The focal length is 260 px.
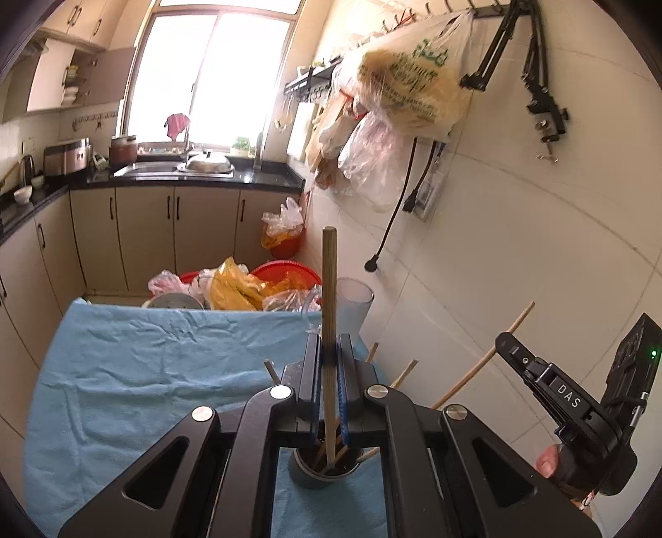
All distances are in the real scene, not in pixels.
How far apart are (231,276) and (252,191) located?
2.180ft

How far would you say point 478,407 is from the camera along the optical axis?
383mm

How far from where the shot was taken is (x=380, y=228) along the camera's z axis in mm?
709

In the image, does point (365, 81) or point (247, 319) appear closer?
point (365, 81)

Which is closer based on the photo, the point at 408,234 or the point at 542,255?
the point at 542,255

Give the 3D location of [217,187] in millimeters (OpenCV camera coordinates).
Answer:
(-588, -462, 1189)

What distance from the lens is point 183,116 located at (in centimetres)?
117.2

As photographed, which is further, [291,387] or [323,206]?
[323,206]

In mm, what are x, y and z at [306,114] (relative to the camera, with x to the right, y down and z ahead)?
(-134, -952, 1280)

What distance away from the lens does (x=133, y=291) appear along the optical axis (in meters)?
1.284

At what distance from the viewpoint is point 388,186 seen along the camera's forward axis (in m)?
0.601

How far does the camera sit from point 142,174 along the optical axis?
106.1cm

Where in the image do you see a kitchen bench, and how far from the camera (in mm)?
(124, 373), 312 mm

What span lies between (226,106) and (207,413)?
1959 millimetres

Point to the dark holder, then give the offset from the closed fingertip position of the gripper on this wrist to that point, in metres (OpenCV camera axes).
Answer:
(323,472), offset (-0.006, 0.182, 0.089)

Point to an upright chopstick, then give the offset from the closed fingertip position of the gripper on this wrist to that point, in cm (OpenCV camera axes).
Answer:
(329, 298), offset (0.0, -2.5, -1.7)

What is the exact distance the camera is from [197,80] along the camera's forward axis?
4.004 ft

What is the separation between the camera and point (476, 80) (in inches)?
12.00

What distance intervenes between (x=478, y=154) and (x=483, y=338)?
0.352 m

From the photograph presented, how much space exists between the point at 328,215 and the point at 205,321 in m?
0.697
